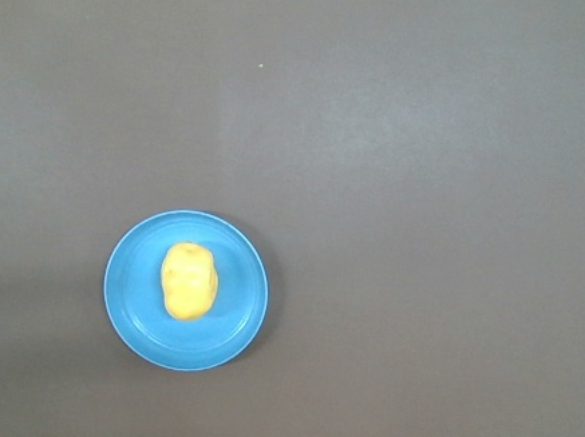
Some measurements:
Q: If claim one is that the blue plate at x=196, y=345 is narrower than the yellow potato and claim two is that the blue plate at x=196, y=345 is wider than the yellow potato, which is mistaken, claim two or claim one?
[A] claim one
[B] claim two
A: [A] claim one
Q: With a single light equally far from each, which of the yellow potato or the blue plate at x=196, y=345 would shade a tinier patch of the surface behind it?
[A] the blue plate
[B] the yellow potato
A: [B] the yellow potato
